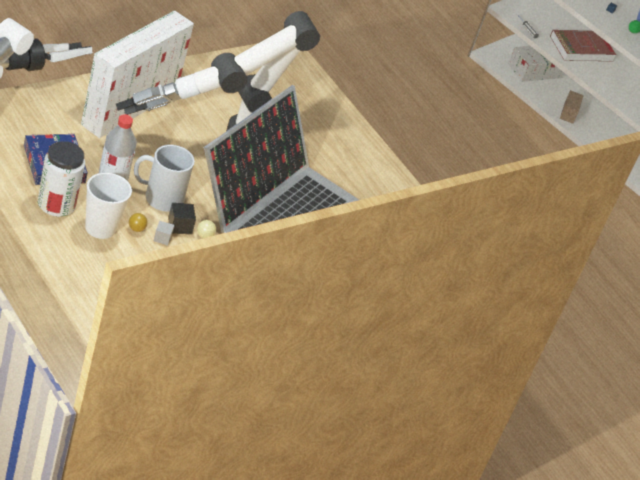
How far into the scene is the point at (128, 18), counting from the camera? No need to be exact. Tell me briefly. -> 17 ft, roughly.
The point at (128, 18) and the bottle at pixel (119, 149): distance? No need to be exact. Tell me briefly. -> About 5 ft apart.
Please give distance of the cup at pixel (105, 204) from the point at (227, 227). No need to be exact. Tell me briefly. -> Around 1 ft, point to point.
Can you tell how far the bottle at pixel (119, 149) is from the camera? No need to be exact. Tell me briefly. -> The depth is 11 ft.
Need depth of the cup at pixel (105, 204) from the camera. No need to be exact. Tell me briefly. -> 11 ft, roughly.
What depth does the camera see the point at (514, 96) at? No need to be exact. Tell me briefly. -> That's 17 ft.
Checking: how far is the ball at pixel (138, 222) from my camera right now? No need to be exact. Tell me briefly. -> I'd estimate 11 ft.
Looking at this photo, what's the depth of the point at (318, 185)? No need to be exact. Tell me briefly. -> The camera is 12 ft from the point at (318, 185).
